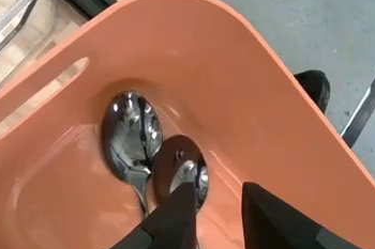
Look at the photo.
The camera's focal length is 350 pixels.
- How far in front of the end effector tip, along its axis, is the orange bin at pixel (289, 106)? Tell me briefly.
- The axial distance from the jaws to the orange bin at pixel (289, 106) is 0.081 m.
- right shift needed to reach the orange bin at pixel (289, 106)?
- yes
